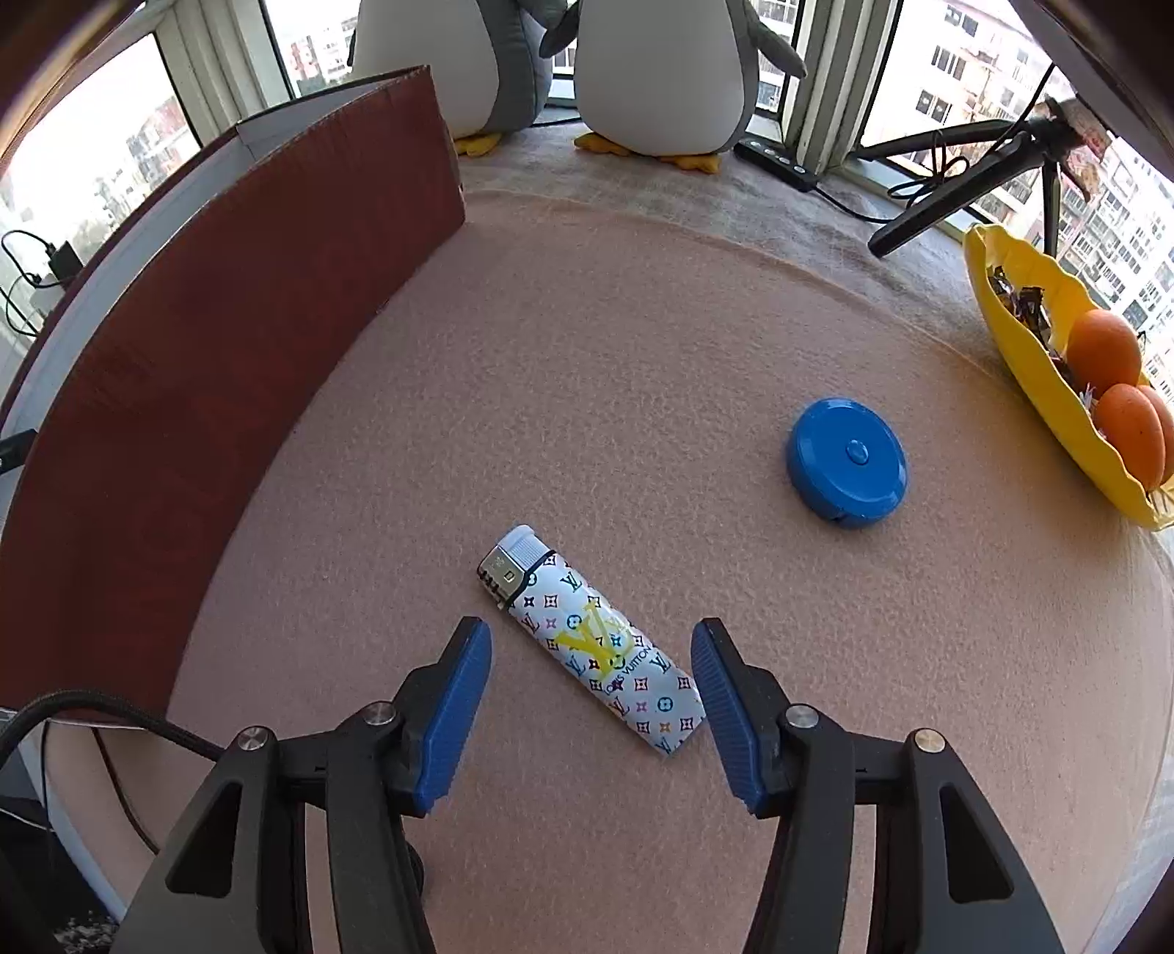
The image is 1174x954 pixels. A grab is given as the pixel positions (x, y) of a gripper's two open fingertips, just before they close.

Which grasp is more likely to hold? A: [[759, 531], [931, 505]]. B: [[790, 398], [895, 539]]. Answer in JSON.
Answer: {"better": "B", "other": "slips"}

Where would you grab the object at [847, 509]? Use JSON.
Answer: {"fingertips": [[781, 399], [902, 537]]}

